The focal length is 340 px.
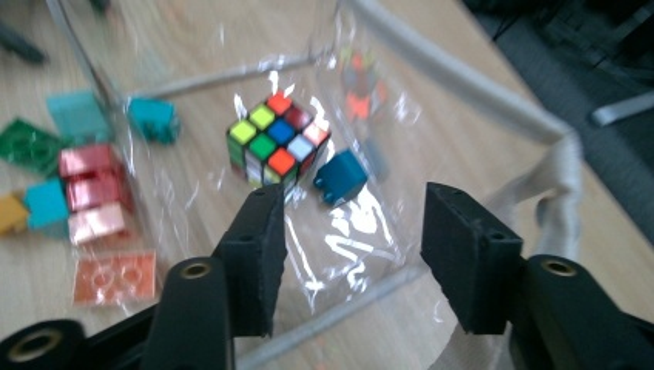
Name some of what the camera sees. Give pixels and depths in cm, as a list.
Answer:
- blue brick (338, 176): 28.0 cm

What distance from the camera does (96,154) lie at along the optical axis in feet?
0.785

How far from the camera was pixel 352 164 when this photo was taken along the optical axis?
0.281 m

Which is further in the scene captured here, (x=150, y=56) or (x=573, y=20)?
(x=573, y=20)

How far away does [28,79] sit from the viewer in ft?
0.938

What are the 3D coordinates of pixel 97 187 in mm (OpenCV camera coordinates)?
(-158, 2, 231)

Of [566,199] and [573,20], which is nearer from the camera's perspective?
[566,199]

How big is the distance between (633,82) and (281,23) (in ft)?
6.205

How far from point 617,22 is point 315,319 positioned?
7.428 feet

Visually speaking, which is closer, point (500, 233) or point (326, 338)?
point (500, 233)

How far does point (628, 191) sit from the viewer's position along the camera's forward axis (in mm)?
1272

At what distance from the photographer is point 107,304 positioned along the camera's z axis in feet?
0.760

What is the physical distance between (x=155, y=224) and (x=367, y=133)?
206mm

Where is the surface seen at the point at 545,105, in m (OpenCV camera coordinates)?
(0.902, -0.328, 1.375)

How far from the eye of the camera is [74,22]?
12.59 inches

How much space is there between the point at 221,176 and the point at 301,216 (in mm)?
76

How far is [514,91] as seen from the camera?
15.77 inches

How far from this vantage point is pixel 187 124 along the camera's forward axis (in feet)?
0.980
